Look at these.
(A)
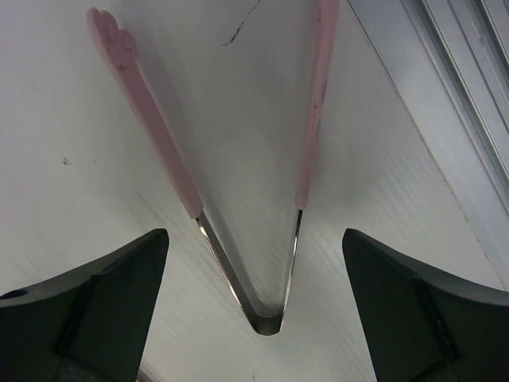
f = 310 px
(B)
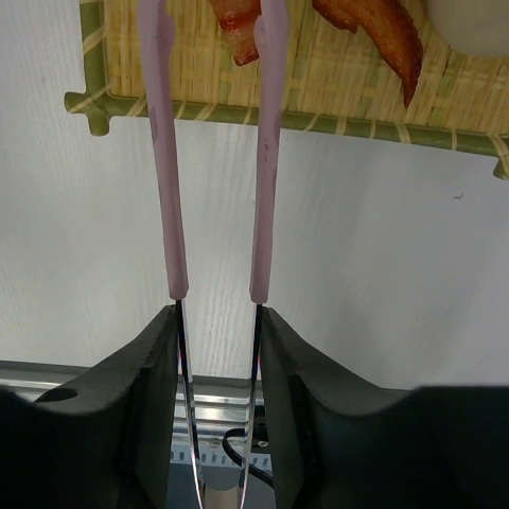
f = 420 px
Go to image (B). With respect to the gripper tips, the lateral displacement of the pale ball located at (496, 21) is 10.1 cm right.
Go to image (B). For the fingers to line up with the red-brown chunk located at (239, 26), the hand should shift 0.8 cm right.
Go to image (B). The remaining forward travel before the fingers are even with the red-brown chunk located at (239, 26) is 9.6 cm.
